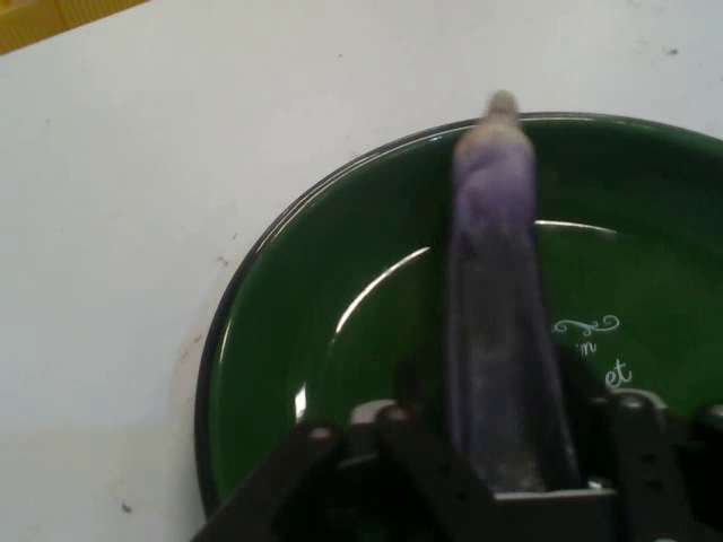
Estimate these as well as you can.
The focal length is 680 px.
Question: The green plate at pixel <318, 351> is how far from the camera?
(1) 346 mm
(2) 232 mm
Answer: (2)

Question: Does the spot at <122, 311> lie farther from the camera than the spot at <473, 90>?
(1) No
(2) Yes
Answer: (1)

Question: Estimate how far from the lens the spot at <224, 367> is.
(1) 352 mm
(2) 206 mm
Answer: (2)

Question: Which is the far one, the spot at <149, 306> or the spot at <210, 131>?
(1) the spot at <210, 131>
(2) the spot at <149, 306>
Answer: (1)

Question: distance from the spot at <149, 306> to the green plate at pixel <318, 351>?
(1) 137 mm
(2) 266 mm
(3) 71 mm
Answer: (3)

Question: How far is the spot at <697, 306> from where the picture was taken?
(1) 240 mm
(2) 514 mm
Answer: (1)

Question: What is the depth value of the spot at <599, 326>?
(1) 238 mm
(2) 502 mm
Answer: (1)

